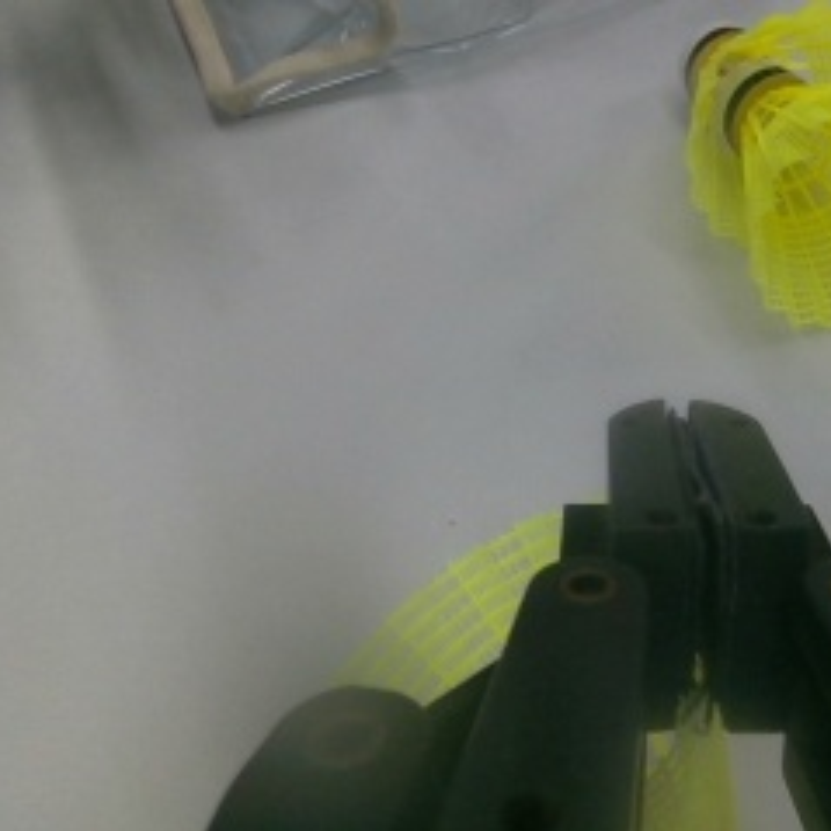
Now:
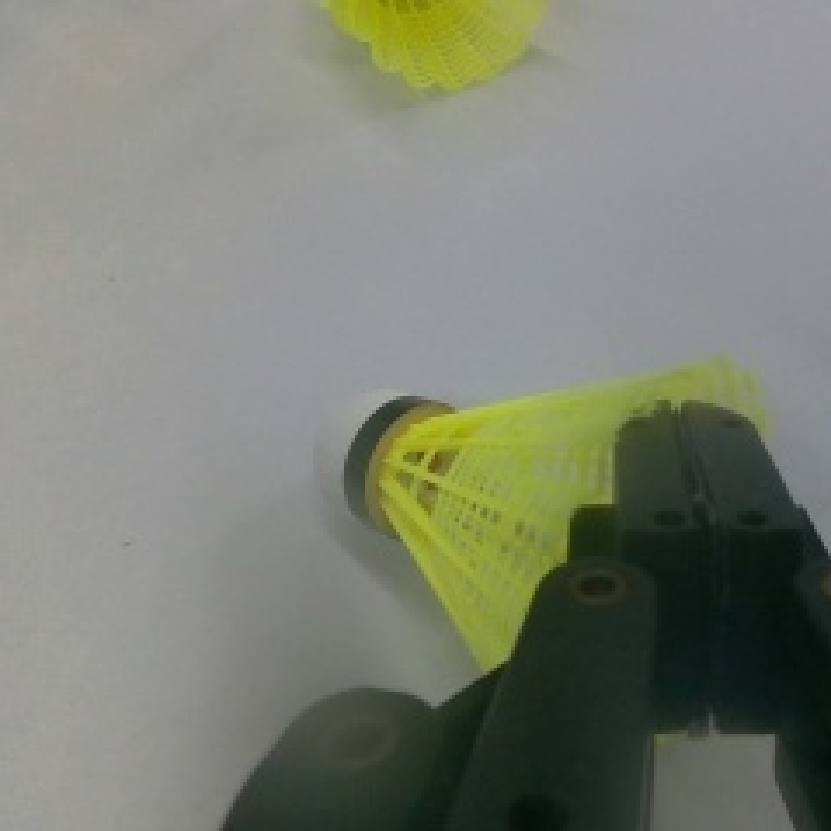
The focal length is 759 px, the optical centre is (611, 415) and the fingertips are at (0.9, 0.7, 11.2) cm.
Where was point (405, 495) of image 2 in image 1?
out of view
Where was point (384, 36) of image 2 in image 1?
[762, 246]
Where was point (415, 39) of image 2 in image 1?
[792, 252]
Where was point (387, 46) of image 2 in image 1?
[764, 260]
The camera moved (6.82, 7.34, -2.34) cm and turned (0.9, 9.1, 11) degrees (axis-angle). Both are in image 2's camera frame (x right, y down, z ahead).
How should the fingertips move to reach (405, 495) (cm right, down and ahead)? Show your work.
Same point in image 1: out of view, so can't triangulate
Depth by eye ≈ 12.9 cm
Right of the camera = (x − centre x) × depth / focal length = (405 − 611) × 12.9 / 759 = -3.5 cm
Down from the camera = (y − centre y) × depth / focal length = (495 − 415) × 12.9 / 759 = 1.4 cm
From the fingertips = (right, down, depth) − fingertips = (-3.5, 1.4, 12.9) − (0.9, 0.7, 11.2) = (-4.4, 0.7, 1.7) cm
Between the fingers? maybe
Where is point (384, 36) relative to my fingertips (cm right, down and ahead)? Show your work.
Same point in image 1: (762, 246)
Lens distortion: small
Corrected for the turn = (762, 246) rotated by (-0.9, -9.1, -11) degrees = (607, 247)
Shift in x = 607 − 384 = 223 px
Pixels from centre = 607 − 611 = -4 px
Depth = (focal length × move right − pixels from centre × move ahead) / shift = (759 × 6.82 − (-4) × (-2.34)) / 223 = (5176.38 − 9.36) / 223 = 5167.02 / 223 = 23.2 cm
Right of the camera = (x − centre x) × depth / focal length = (384 − 611) × 23.2 / 759 = -6.9 cm
Down from the camera = (y − centre y) × depth / focal length = (36 − 415) × 23.2 / 759 = -11.6 cm
From the fingertips = (right, down, depth) − fingertips = (-6.9, -11.6, 23.2) − (0.9, 0.7, 11.2) = (-7.8, -12.3, 12.0) cm
Between the fingers? no
